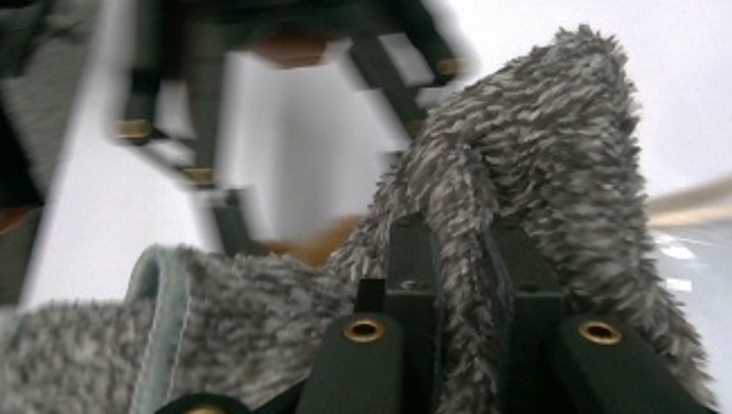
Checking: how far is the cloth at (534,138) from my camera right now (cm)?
9.1
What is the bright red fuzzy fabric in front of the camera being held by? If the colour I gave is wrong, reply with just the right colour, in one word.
Gray
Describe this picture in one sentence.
A robot gripper with dark fingers pinches a fuzzy gray cloth over a white surface, with another dark gripper blurred in the background.
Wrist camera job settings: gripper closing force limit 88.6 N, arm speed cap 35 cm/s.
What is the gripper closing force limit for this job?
88.6 N
